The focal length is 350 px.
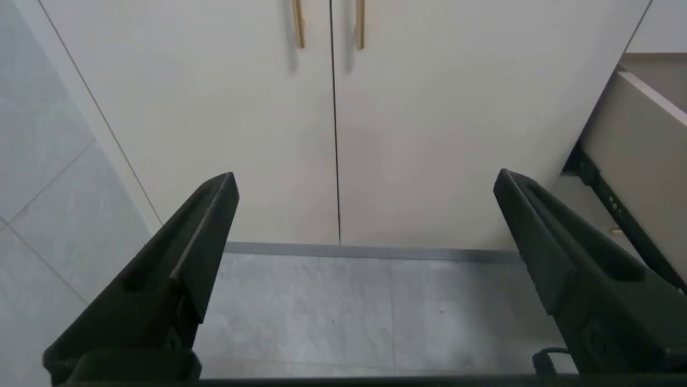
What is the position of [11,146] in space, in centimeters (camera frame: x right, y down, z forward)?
(-47.9, -7.4, 49.6)

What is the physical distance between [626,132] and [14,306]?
0.943 m

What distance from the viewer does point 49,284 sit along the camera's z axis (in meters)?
0.565

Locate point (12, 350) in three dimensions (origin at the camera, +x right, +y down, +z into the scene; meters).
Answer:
(-0.487, 0.226, 0.506)

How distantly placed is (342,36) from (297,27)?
68 millimetres

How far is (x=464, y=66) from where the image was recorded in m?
0.517

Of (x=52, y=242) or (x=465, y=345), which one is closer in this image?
(x=52, y=242)

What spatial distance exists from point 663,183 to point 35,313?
93.1 centimetres

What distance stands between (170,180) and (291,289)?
1.292 feet

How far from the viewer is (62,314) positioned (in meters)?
0.590

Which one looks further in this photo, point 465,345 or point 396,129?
point 465,345

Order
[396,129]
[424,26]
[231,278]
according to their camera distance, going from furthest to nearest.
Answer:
[231,278] → [396,129] → [424,26]

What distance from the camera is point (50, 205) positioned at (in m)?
0.563

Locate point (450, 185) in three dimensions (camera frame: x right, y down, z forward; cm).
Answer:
(21.3, -2.4, 68.4)

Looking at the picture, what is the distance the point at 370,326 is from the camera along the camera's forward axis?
805mm

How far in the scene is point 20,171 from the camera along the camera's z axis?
0.512 meters

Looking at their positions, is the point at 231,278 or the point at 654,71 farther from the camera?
the point at 231,278

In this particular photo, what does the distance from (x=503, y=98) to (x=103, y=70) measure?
645mm

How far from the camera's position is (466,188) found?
688 mm

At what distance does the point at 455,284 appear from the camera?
2.894 feet

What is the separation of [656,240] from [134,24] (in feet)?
2.591

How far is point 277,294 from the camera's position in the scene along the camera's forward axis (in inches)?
34.67

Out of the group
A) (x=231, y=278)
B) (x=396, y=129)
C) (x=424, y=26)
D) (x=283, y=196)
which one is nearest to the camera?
(x=424, y=26)
